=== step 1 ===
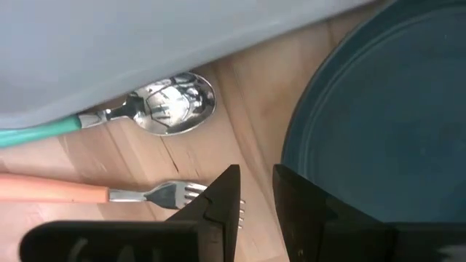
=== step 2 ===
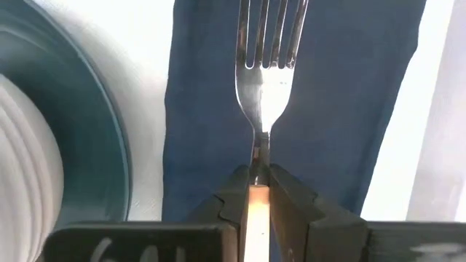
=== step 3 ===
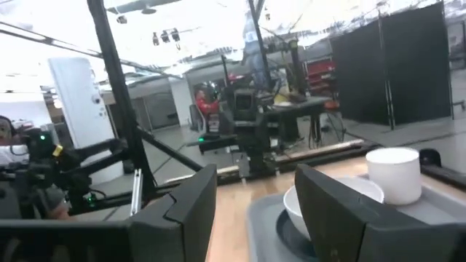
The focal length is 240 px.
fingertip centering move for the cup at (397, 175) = Right 0.28 meters and down 0.17 meters
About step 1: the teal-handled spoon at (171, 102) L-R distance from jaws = Left 0.05 meters
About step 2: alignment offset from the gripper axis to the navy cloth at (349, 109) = Right 0.05 meters and up 0.02 meters
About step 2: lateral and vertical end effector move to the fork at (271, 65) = Right 0.01 meters and up 0.05 meters
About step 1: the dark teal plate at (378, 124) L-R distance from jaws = Right 0.08 meters
